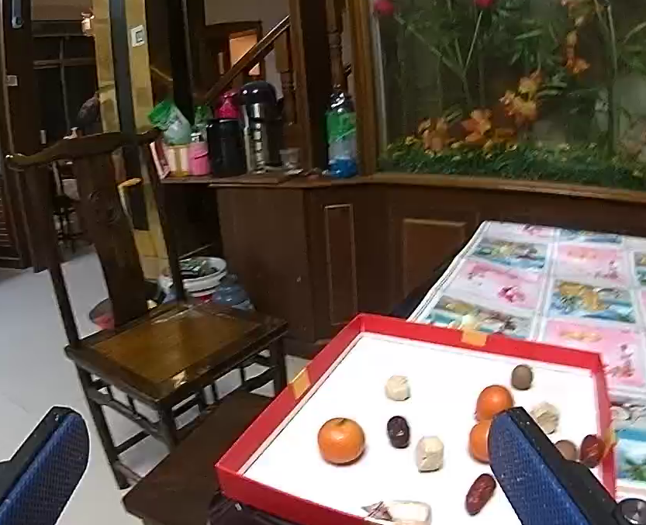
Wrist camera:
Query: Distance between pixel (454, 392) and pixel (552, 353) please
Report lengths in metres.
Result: Just about 0.11 m.
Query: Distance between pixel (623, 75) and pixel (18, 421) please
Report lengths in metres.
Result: Just about 2.51 m.
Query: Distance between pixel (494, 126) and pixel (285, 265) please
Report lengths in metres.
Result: Just about 0.93 m.
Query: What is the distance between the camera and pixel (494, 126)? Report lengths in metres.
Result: Around 1.53 m.
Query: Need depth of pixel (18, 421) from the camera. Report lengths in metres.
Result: It's about 1.50 m away.
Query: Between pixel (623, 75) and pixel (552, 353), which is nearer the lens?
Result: Pixel (552, 353), I think.
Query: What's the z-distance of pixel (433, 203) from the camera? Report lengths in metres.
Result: 1.65 m or so.
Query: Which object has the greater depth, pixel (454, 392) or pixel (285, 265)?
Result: Pixel (285, 265), I'd say.
